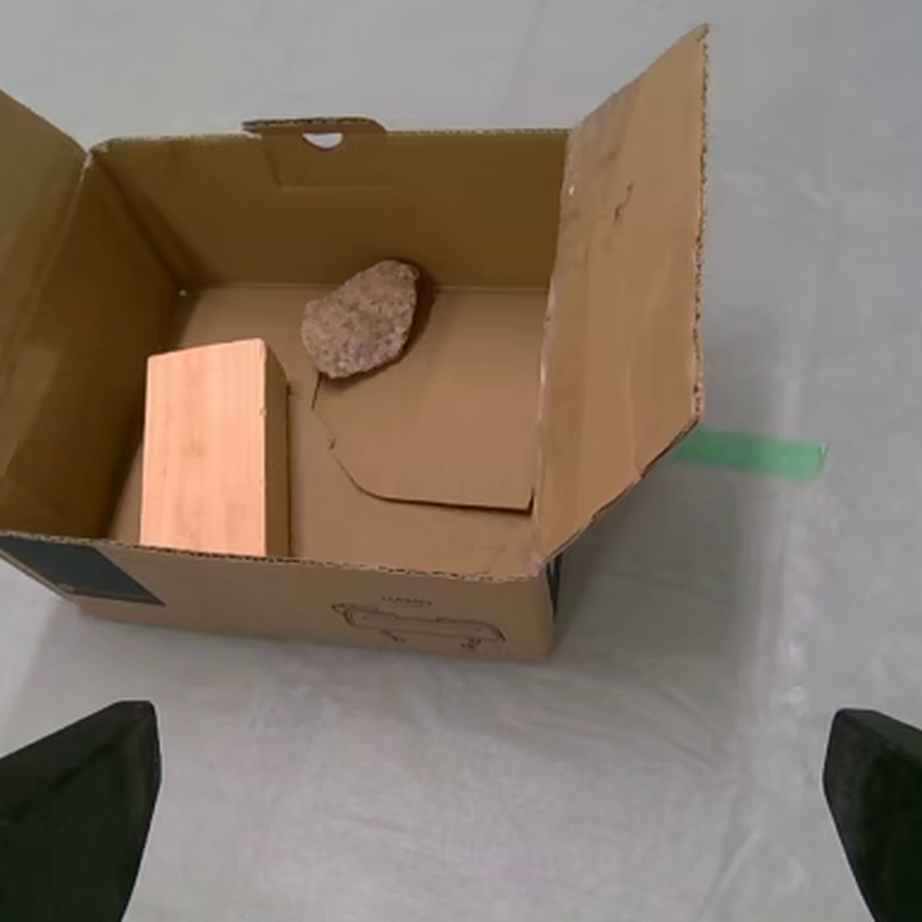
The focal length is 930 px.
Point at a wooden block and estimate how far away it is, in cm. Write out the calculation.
Position in the image: (215, 399)
Edge pixels: (144, 446), (287, 446)
Size in the image = 287 − 144 = 143 px
Real size ≈ 6.4 cm
Distance = focal length × real size ÷ size in the image = 930 × 6.4 ÷ 143 = 41.6 cm
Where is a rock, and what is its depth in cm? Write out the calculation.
Position in the image: (358, 327)
Edge pixels: (309, 350), (416, 297)
Size in the image = √((416 − 309)² + (350 − 297)²) = 119 px
Real size ≈ 5.8 cm
Distance = focal length × real size ÷ size in the image = 930 × 5.8 ÷ 119 = 45.3 cm
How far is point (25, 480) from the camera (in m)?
0.40
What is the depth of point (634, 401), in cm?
26.9
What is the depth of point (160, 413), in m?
0.43
